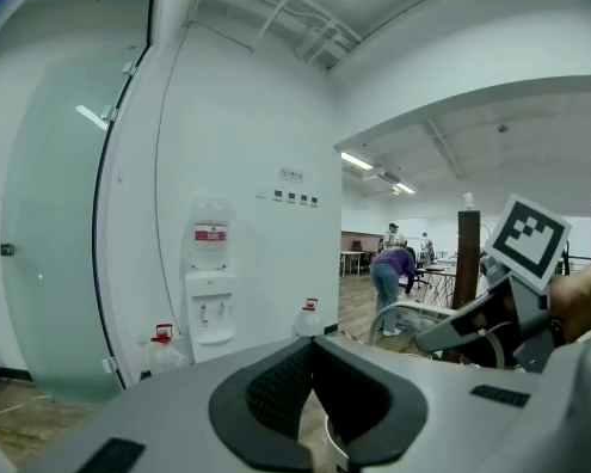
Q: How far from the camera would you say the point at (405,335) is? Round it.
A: 1.60 m
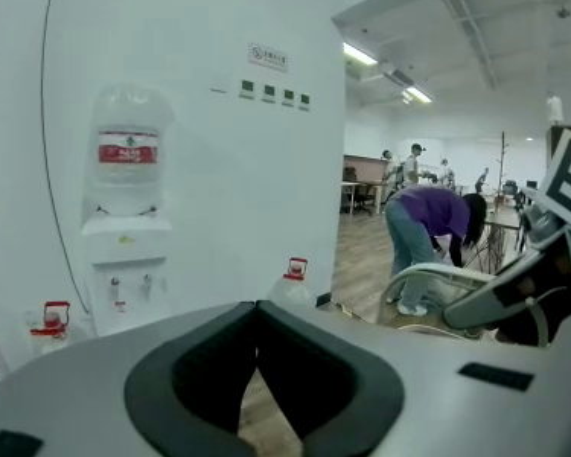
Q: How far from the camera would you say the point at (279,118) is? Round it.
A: 1.14 m
